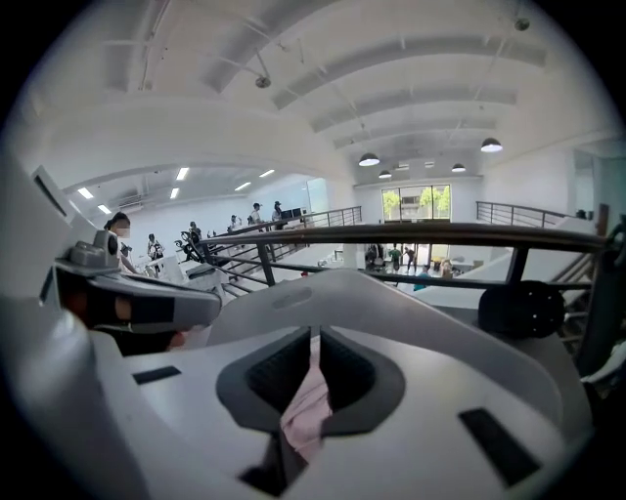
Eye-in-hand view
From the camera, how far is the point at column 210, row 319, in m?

0.11

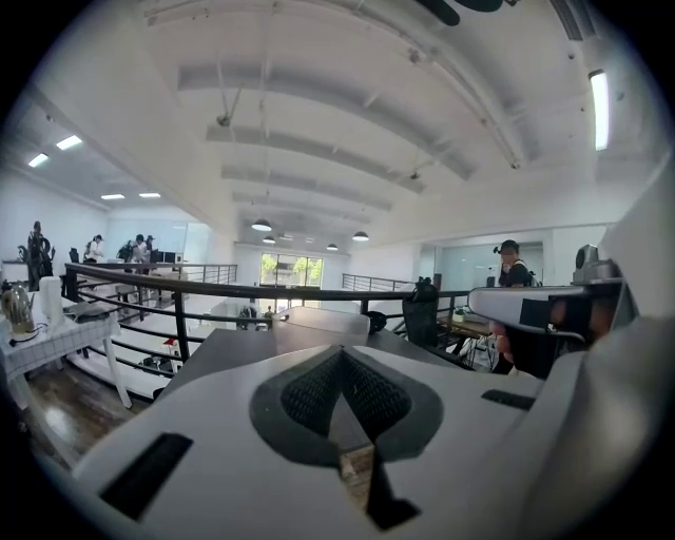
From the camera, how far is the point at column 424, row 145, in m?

2.28

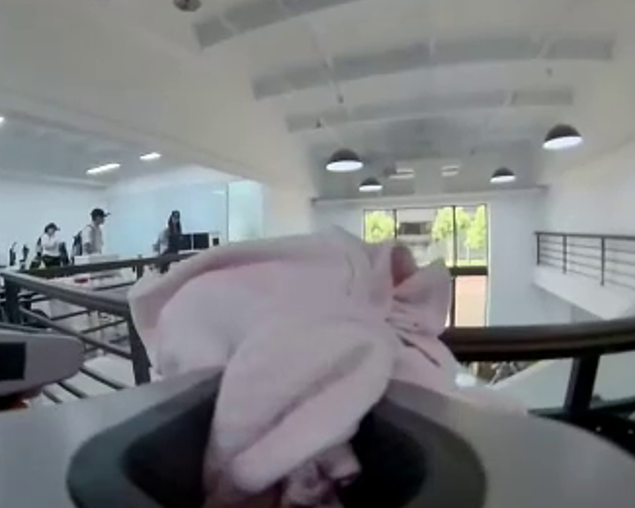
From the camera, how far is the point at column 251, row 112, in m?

4.29

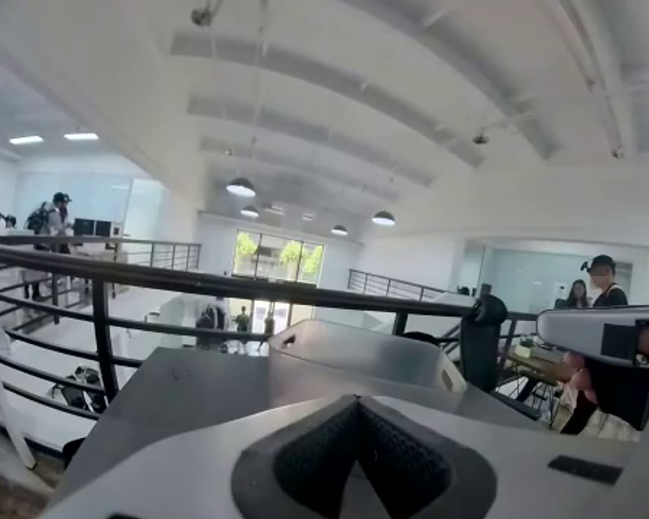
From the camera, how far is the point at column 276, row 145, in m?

4.80

